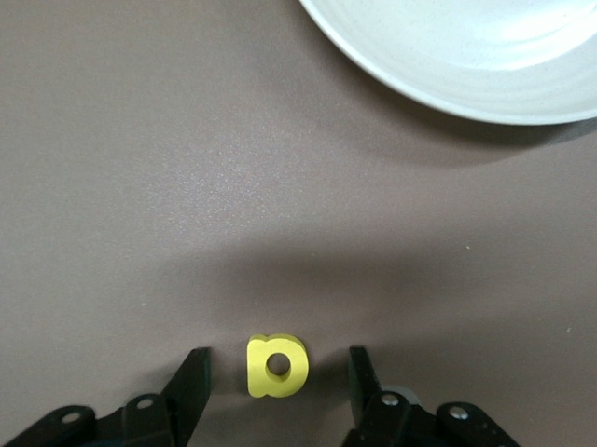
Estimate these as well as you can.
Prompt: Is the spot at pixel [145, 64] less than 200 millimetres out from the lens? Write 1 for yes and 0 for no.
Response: 1

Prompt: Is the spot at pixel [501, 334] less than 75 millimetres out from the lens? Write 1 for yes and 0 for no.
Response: 0

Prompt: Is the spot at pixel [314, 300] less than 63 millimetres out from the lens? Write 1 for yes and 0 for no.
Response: 0

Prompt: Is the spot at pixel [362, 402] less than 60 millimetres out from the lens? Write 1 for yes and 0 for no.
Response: 0

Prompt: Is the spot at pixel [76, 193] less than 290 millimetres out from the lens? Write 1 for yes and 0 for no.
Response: 1

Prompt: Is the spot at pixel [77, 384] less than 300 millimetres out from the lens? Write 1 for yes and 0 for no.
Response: 1

